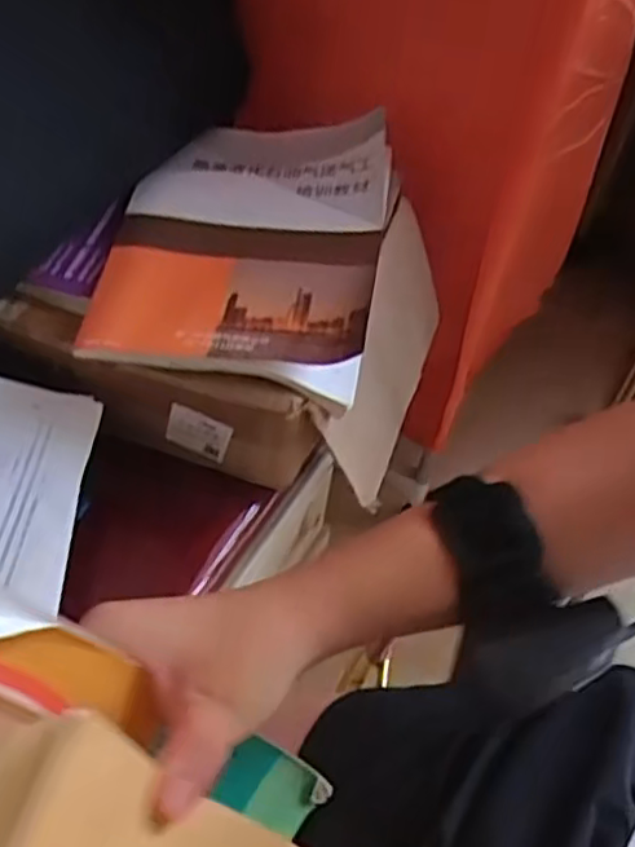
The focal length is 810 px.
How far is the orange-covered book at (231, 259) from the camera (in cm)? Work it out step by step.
Opposite edges: (380, 109), (322, 401)
Physical size ≈ 23.7 cm
Apparent size = √((380 − 322)² + (401 − 109)²) = 298 px
Depth = focal length × physical size ÷ apparent size = 810 × 23.7 ÷ 298 = 64.4 cm
